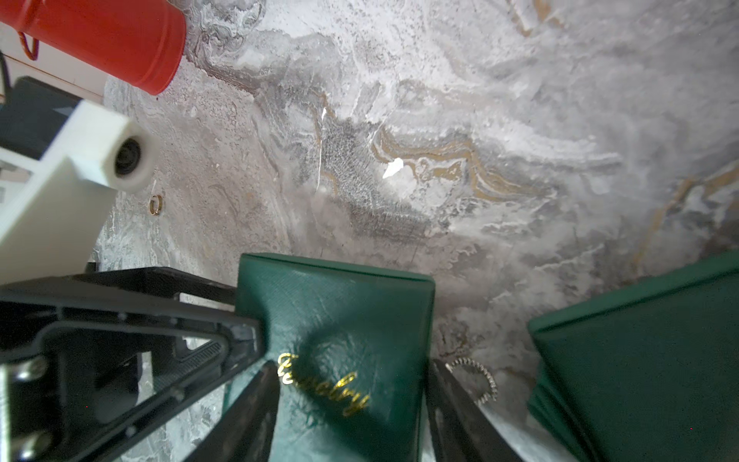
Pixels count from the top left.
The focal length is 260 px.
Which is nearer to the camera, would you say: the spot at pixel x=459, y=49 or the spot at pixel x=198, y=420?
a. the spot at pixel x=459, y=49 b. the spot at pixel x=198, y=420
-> a
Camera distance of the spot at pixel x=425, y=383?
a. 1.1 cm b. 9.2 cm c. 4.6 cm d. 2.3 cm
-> b
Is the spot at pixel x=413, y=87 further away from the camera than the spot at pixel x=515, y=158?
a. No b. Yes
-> b
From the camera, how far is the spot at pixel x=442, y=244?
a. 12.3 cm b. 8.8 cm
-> a
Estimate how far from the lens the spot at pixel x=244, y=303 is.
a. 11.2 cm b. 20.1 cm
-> a
